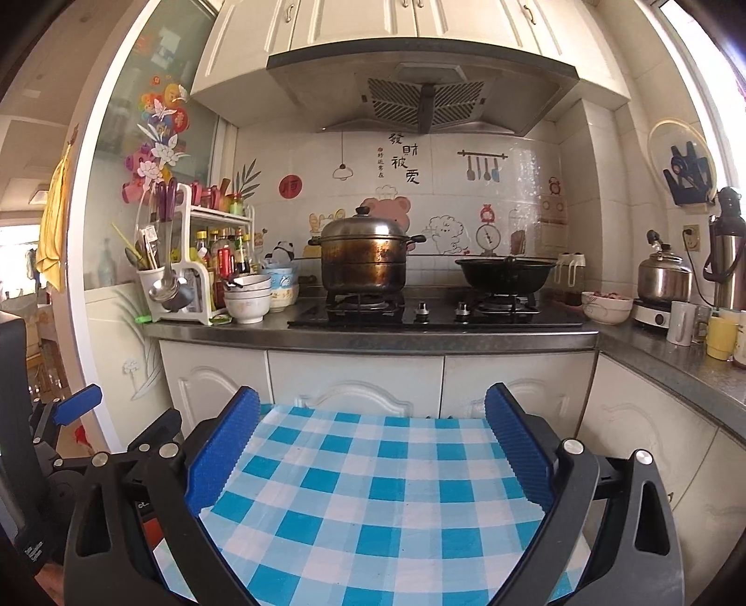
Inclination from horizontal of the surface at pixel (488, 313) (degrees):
6
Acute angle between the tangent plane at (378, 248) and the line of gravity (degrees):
3
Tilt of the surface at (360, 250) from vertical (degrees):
4
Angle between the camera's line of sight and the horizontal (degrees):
9
